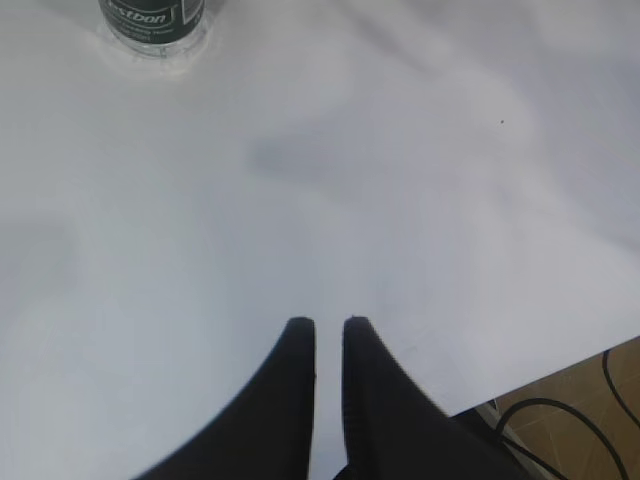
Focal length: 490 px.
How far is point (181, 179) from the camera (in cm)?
31.0
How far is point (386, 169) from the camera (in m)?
0.34
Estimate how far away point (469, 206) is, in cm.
35.3
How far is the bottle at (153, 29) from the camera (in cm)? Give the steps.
Actual size ≈ 5.5 cm
Opposite edges: (110, 29), (205, 29)
Size in pixels = 205 - 110 = 95 px
Depth = focal length · actual size / size in pixels = 490 · 5.5 / 95 = 28.4 cm
